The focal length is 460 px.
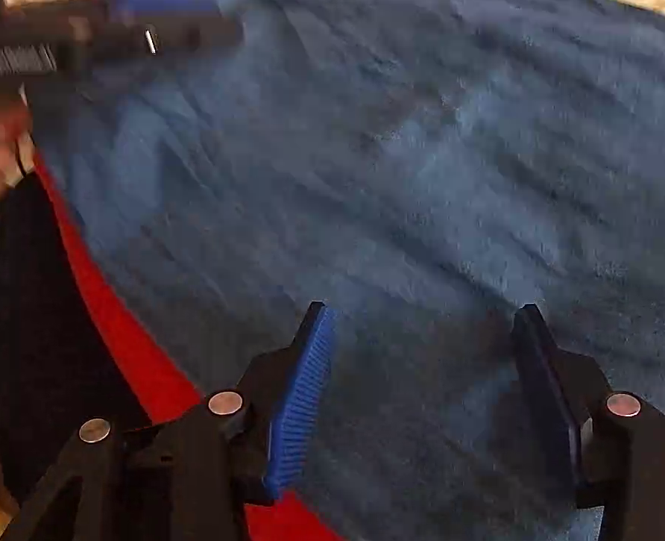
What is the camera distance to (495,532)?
98 mm

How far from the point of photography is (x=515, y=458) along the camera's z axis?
10.2 cm

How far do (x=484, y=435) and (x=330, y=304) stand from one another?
0.061 meters

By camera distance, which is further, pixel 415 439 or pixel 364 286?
pixel 364 286

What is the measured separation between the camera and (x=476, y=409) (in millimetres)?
112

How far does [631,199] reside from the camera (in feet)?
0.364

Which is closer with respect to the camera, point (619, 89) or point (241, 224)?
point (619, 89)

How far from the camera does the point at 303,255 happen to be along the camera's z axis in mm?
154

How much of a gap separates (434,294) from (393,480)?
0.180 feet

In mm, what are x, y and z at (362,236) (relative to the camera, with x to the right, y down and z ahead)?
(10, -11, 148)

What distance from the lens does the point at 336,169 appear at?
0.161 m

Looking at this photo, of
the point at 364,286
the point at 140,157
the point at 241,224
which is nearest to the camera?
the point at 364,286

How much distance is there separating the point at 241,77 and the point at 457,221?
0.126m

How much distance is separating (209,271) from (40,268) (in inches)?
5.86

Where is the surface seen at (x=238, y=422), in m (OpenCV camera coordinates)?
(-0.018, 0.029, 0.082)

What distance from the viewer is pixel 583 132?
4.88 inches

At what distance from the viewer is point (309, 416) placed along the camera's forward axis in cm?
10.2

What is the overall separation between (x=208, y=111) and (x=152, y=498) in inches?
6.73

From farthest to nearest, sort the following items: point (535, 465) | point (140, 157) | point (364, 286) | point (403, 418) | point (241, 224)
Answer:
point (140, 157) > point (241, 224) > point (364, 286) > point (403, 418) > point (535, 465)

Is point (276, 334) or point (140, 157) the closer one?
point (276, 334)

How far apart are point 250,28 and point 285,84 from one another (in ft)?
0.152

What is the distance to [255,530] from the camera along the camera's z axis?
150mm

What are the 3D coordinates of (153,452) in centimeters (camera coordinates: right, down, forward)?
(-3.6, 3.6, 7.9)
